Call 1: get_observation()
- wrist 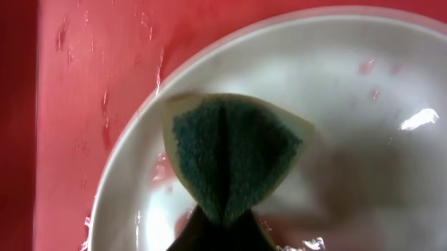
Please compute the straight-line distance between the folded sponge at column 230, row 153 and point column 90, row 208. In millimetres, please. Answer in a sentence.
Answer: A string stretched from the folded sponge at column 230, row 153 to point column 90, row 208 would measure 72 mm.
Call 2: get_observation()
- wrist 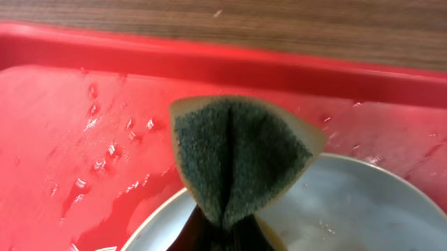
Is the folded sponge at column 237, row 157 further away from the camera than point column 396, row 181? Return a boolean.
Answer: false
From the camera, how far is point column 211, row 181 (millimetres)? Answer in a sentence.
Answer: The distance from the camera to point column 211, row 181 is 77 mm.
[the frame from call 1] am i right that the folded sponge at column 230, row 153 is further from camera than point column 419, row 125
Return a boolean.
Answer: false
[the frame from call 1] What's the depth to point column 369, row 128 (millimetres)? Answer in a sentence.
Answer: The distance between the camera and point column 369, row 128 comes out to 98 mm.
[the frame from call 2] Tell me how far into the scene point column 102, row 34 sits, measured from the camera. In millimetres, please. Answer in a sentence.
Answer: From the lens, point column 102, row 34 is about 100 mm away.
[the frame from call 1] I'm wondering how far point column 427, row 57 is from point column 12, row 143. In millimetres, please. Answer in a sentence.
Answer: A string stretched from point column 12, row 143 to point column 427, row 57 would measure 169 mm.
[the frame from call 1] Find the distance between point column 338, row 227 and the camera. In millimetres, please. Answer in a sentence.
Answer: Judging by eye, point column 338, row 227 is 105 mm from the camera.
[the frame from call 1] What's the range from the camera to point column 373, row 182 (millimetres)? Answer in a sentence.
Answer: The distance from the camera to point column 373, row 182 is 103 mm.
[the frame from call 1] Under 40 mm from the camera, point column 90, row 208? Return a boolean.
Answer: false
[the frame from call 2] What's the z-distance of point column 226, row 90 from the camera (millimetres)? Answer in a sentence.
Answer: Point column 226, row 90 has a depth from the camera of 115 mm.
